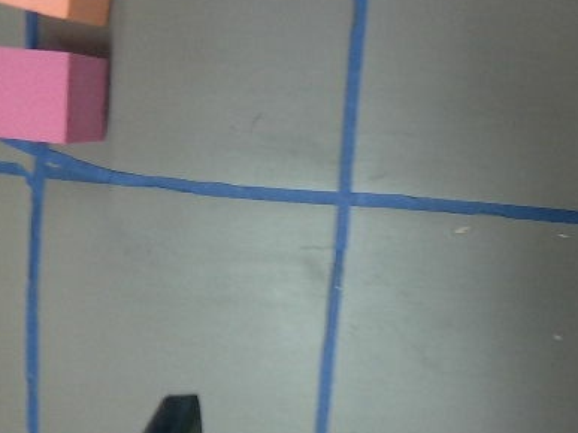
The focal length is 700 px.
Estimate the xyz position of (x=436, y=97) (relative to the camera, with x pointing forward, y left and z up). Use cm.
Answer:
(48.5, -10.4, 8.3)

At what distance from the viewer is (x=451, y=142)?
489 mm

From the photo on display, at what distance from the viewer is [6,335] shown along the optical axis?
1.917 feet

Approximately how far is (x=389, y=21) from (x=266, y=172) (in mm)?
138

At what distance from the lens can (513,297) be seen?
501 millimetres

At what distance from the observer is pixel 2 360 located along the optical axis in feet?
1.934

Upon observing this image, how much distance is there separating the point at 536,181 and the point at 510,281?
0.076 m

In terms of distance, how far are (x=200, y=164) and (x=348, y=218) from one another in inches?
4.58

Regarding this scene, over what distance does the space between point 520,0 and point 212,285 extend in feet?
0.995

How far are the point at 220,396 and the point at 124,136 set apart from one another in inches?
8.44

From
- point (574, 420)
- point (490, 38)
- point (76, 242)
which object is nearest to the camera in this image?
point (490, 38)

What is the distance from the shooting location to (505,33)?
46.8 centimetres

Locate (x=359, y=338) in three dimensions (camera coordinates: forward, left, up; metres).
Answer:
(0.529, -0.054, -0.093)

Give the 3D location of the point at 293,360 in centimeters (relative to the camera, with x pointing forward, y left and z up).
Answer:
(54.2, -0.4, -11.2)

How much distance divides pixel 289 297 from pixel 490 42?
0.775ft

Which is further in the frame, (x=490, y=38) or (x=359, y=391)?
(x=359, y=391)

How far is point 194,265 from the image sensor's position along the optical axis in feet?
1.781

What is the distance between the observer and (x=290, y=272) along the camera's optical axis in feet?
1.737

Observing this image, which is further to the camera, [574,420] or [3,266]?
[3,266]

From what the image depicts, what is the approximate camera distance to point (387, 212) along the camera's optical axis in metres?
0.507

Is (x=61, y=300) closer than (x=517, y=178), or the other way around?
(x=517, y=178)

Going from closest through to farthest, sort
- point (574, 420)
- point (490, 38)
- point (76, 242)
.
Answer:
point (490, 38)
point (574, 420)
point (76, 242)

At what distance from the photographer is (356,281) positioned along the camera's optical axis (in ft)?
1.710
